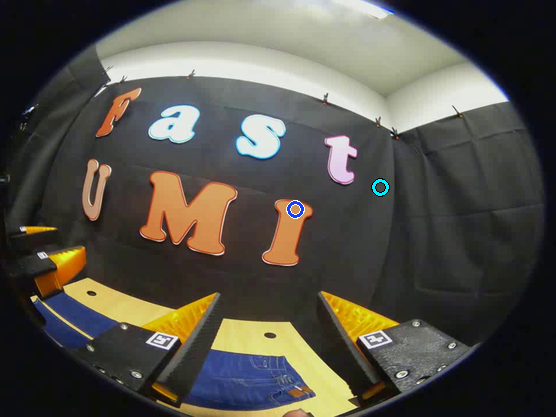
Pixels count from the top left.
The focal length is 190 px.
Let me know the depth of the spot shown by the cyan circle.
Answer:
92.9 cm
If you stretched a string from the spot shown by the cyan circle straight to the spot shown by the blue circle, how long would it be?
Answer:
54.5 cm
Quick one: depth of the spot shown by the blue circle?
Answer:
77.8 cm
